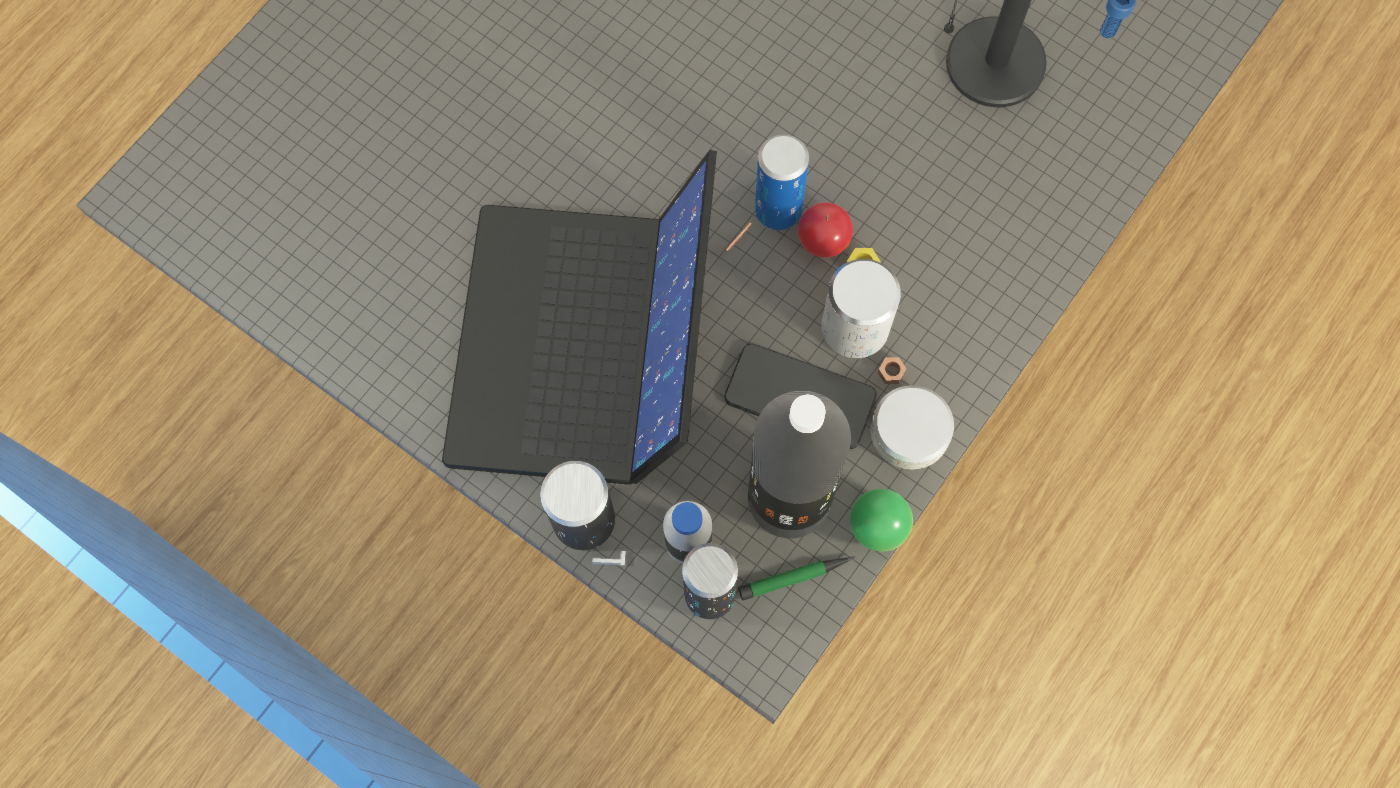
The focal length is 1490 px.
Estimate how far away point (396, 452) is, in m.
2.268
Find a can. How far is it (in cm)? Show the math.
Position in the image: (860, 308)
Edges: (827, 297), (893, 319)
Span in the image = sqrt((893 - 827)^2 + (319 - 297)^2) = 70 px
Actual span: about 7.1 cm
Depth = focal length * actual span / span in the image = 1490 * 7.1 / 70 = 151.1 cm
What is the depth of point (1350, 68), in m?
2.458
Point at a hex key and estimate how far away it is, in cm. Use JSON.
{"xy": [612, 561], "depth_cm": 154.3}
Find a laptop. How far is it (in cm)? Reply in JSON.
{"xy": [580, 338], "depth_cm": 161.2}
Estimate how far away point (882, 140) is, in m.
1.696
